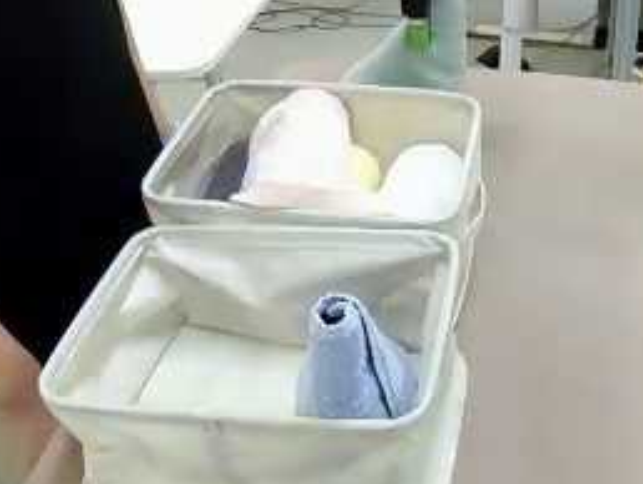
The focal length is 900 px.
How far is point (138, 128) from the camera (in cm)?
88.6
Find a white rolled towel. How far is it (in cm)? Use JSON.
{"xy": [424, 180], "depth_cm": 82.6}
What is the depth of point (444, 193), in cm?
82.5
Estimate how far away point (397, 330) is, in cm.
76.5
